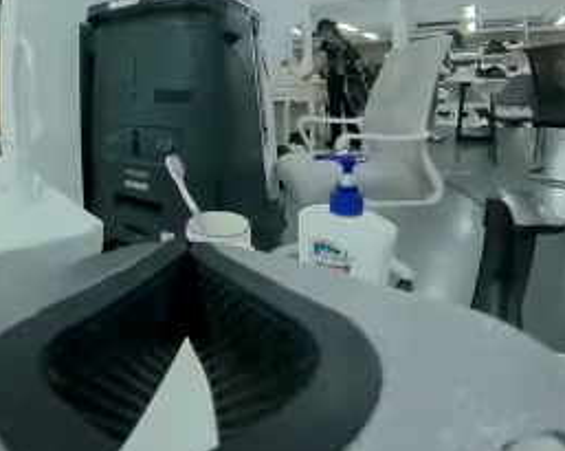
Of the surface at 102,183 and the surface at 7,172, the shallower in depth is the surface at 7,172.
The surface at 135,56 has a depth from the camera of 34 inches.
Of the surface at 223,12 and the surface at 381,157, the more distant from the viewpoint is the surface at 381,157.
Straight-line distance, the surface at 223,12 to the surface at 135,56: 12 inches.
The estimated depth of the surface at 460,203 from the camera is 84 inches.
The image puts the surface at 100,122 at a depth of 39 inches.
The estimated distance from the surface at 100,122 to the surface at 381,157 is 39 inches.
The surface at 7,172 and the surface at 460,203 sit about 92 inches from each other.
